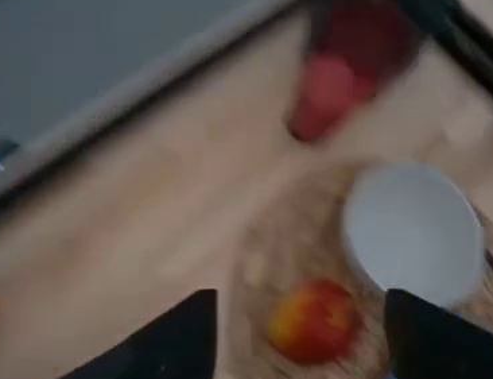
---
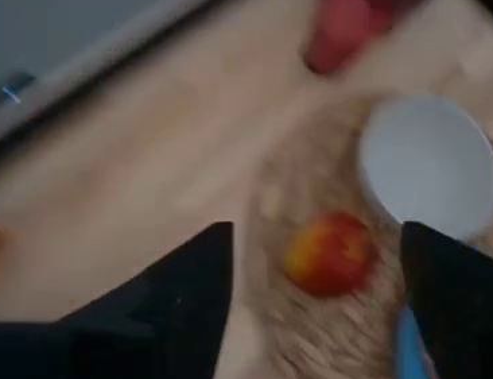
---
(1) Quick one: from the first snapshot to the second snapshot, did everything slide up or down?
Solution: up
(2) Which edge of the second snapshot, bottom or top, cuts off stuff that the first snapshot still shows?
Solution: top
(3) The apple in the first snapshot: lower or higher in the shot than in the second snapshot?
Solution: lower
